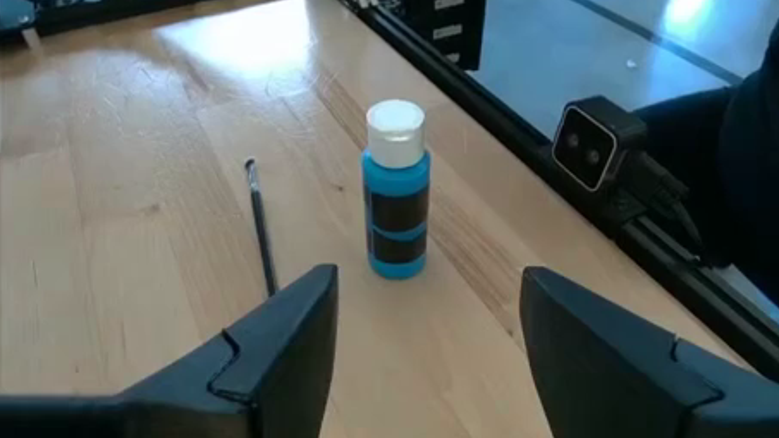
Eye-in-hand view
Would the white cap seen at 396,117 be close enough for the gripper fingertips to reach if they can move at most 99 mm in a straight line?
Answer: Nope.
Gripper fingertips to the blue paint bottle, straight line: more than 60 mm?
Answer: Yep.
